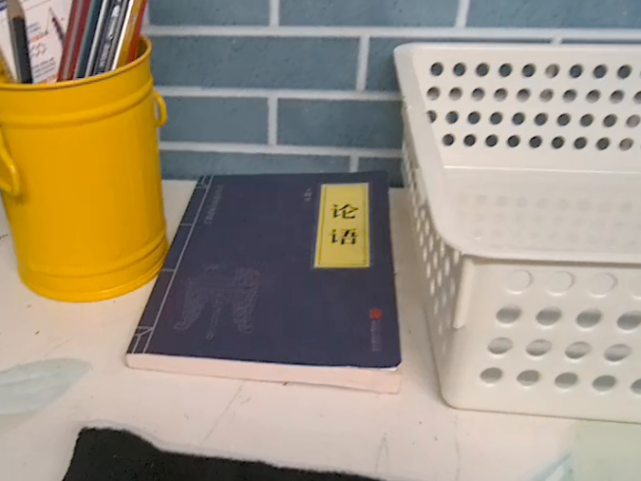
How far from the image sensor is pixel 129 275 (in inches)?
13.73

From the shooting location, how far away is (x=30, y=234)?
335 mm

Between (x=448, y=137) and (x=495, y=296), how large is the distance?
220 mm

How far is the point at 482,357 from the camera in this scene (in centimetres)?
27.5

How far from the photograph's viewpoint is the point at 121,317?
333mm

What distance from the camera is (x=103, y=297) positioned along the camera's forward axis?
1.130 feet

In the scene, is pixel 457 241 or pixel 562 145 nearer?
pixel 457 241

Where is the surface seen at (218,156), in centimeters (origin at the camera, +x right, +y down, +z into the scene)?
(-8.2, -6.0, 49.4)

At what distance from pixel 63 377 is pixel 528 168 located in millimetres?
334

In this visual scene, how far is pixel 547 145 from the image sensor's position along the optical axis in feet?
1.507

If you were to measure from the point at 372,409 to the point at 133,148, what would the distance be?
0.171 metres

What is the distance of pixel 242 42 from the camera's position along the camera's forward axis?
0.452 m

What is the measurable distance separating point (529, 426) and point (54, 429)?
207 mm

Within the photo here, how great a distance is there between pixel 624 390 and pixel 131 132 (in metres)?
0.252

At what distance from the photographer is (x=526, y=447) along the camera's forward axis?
0.905 ft

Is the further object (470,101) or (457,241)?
(470,101)

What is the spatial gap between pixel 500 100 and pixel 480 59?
0.030 meters

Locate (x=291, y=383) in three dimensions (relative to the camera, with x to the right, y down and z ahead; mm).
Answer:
(-16, 63, 298)

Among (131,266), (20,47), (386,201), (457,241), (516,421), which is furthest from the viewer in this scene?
(386,201)

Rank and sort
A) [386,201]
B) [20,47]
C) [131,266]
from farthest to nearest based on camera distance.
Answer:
[386,201] → [131,266] → [20,47]

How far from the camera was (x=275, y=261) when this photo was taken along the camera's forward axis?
0.363 meters

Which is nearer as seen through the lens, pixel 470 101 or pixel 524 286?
pixel 524 286

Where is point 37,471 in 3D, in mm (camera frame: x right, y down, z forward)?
(-119, 91, 250)
